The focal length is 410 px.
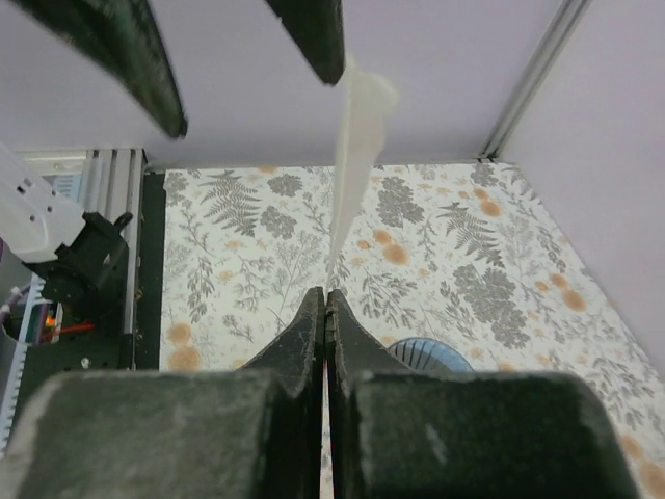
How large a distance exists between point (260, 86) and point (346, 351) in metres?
0.672

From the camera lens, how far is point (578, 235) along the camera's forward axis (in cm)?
73.1

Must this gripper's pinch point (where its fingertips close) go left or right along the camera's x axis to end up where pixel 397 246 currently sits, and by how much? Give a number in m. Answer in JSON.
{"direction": "right", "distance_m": 0.113}

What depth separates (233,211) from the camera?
66.9cm

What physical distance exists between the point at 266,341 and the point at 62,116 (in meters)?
0.491

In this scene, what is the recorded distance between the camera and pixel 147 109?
0.130 metres

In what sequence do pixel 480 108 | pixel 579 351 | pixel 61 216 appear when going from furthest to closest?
pixel 480 108
pixel 579 351
pixel 61 216

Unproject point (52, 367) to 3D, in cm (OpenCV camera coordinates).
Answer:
(-32.4, 13.6, 46.9)

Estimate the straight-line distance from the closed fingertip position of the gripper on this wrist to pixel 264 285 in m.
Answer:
0.455

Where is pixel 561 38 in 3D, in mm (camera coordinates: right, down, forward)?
(405, -372, 707)

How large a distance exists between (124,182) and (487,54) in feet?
2.204

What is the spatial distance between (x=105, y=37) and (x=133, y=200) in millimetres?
580

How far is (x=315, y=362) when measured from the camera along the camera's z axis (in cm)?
8.4

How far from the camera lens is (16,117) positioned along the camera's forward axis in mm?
630

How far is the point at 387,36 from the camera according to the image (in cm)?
66.1

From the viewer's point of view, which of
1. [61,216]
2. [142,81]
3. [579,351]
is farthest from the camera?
[579,351]

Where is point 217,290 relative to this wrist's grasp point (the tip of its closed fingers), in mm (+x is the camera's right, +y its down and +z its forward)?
(-158, 38, 427)

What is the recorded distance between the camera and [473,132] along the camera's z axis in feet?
2.859

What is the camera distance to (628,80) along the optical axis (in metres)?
0.616

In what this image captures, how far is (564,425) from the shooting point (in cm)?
3.1

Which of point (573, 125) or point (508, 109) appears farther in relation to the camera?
point (508, 109)

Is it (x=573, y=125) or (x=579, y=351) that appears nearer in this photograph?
(x=579, y=351)

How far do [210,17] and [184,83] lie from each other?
0.374 feet

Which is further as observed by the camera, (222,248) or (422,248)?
(422,248)

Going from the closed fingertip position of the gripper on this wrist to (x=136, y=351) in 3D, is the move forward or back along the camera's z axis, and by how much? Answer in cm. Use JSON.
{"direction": "forward", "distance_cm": 36.2}

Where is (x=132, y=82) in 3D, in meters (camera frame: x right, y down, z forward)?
(-0.063, -0.053, 0.128)

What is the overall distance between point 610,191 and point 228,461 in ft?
2.606
